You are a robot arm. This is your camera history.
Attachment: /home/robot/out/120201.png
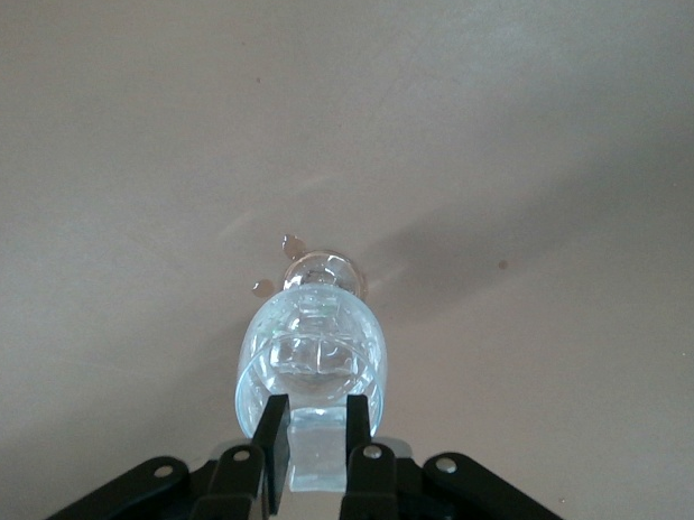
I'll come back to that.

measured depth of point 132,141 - 35 cm
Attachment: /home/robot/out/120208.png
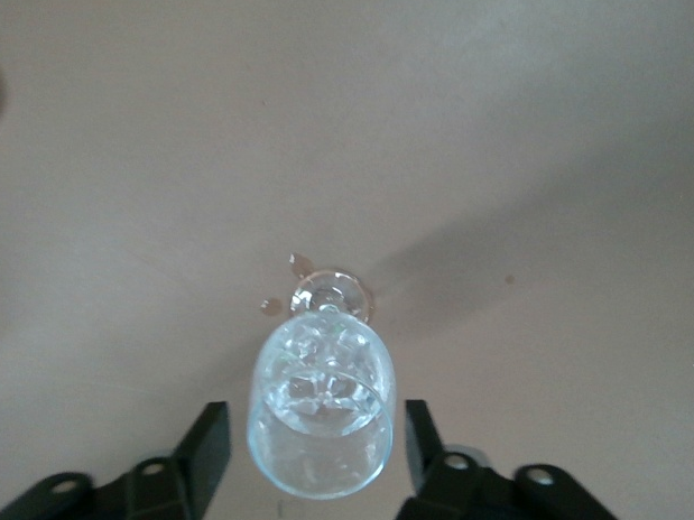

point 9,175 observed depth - 36 cm
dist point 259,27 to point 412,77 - 13 cm
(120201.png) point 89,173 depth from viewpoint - 36 cm
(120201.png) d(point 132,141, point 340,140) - 17 cm
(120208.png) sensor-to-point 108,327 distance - 39 cm
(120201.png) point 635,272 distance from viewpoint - 38 cm
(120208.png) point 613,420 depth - 40 cm
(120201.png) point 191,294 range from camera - 38 cm
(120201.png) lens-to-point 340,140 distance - 36 cm
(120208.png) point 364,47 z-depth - 34 cm
